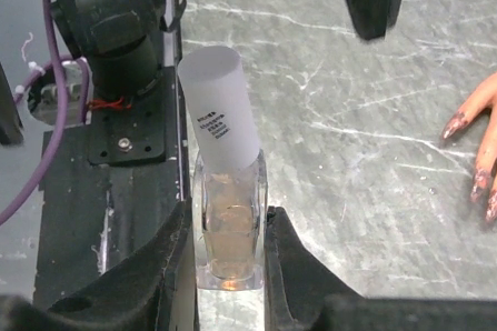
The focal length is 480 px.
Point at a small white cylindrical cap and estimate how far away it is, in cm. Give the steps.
Position in the image: (210, 69)
Opposite edges: (204, 48), (235, 171)
Span in pixels = √((235 - 204)² + (171 - 48)²) = 127 px
Real span ≈ 3.2 cm
Distance = focal length · real span / span in pixels = 480 · 3.2 / 127 = 12.1 cm
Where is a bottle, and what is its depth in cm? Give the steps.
Position in the image: (229, 177)
Opposite edges: (194, 171), (264, 165)
Span in pixels = √((264 - 194)² + (171 - 165)²) = 70 px
Real span ≈ 1.9 cm
Distance = focal length · real span / span in pixels = 480 · 1.9 / 70 = 13.0 cm
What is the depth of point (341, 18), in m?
0.54
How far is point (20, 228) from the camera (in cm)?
40.7
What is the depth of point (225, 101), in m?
0.11
